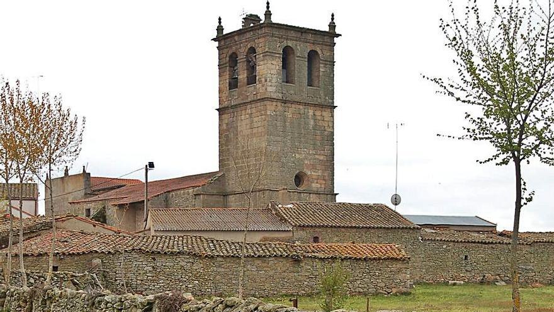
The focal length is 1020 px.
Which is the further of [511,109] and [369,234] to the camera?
[369,234]

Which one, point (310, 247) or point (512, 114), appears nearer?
point (512, 114)

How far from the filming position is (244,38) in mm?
50625

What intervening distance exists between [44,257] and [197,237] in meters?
5.62

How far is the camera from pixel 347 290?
3194cm

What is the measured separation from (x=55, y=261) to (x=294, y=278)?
7.41 metres

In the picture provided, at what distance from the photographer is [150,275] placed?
3081 centimetres

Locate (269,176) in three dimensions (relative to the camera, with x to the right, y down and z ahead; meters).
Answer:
(-0.35, 1.02, 49.88)

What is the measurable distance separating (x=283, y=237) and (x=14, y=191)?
952 inches

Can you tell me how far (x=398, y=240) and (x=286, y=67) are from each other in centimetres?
1220

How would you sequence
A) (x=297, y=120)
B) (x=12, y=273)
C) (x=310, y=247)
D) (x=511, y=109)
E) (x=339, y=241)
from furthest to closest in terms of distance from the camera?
(x=297, y=120)
(x=339, y=241)
(x=310, y=247)
(x=12, y=273)
(x=511, y=109)

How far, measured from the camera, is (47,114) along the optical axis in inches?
1158

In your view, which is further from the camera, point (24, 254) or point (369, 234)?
point (369, 234)

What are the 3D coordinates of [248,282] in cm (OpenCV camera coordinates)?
(-87, 391, 3150)

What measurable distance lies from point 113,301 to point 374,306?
1394 cm

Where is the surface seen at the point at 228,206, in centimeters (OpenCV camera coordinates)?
(-240, 251, 5069)

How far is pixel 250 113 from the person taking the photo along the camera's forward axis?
50.8 metres

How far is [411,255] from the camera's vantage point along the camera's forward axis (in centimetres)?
4269

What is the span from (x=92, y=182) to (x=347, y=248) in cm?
3187

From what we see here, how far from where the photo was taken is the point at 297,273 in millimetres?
32188

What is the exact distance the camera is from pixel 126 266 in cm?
3075

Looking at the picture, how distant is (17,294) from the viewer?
19.4 meters

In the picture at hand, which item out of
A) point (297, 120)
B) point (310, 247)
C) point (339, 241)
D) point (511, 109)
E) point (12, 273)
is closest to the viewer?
point (511, 109)
